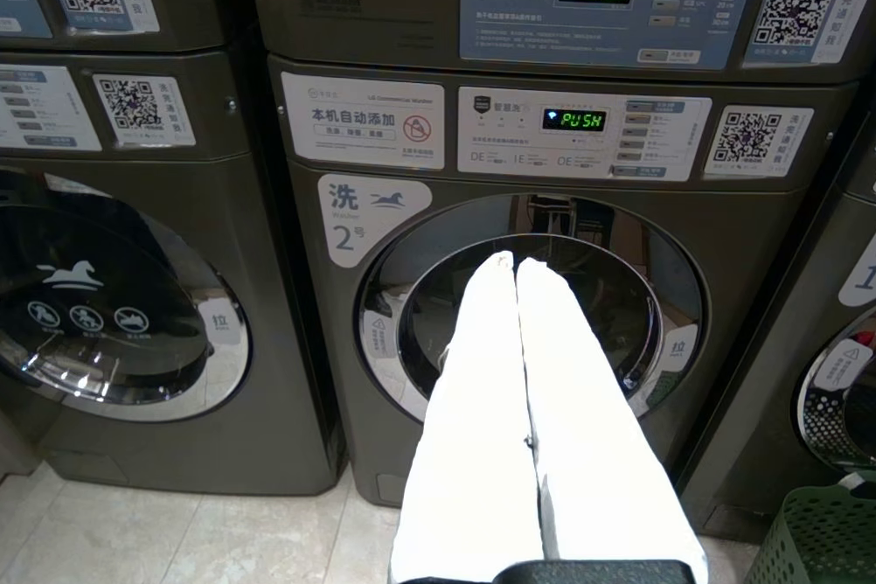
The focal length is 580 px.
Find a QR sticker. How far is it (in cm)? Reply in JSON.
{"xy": [782, 30], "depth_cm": 58.0}
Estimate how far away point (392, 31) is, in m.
0.599
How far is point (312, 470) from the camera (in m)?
1.254
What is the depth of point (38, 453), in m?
1.340
